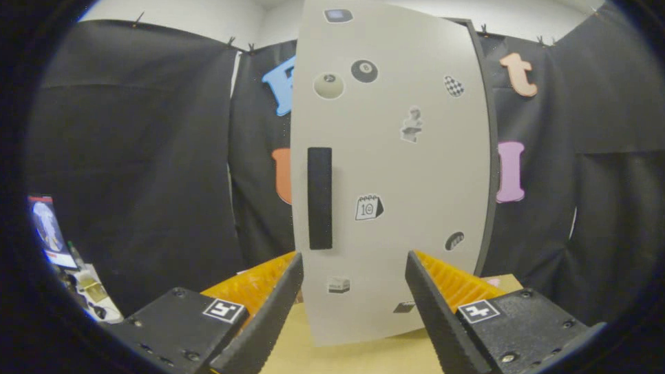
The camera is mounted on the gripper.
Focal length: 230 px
Distance from camera to the spot at 197,199: does it exceed 50 cm? Reply YES or NO. YES
How far back from the lens is the spot at 486,267? 86.1 cm
In this image, which is closer: the spot at 233,38 or the spot at 507,55? The spot at 507,55
How far back from the lens is the spot at 171,126? 79.3 cm
Find the distance between the spot at 197,199 and the spot at 486,267. 145.6 cm
Say the depth of the spot at 189,249. 90.7 cm
From the spot at 233,38, how far is the spot at 509,240? 189.1 cm
